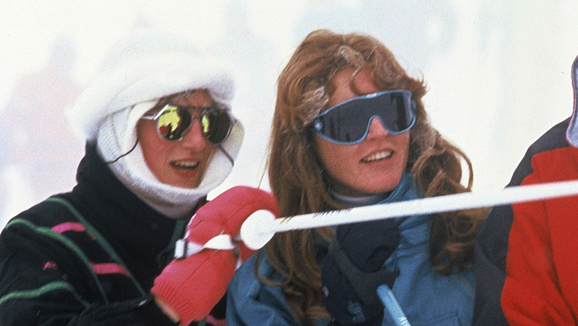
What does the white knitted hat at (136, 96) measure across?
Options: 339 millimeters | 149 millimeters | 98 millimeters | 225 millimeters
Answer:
225 millimeters
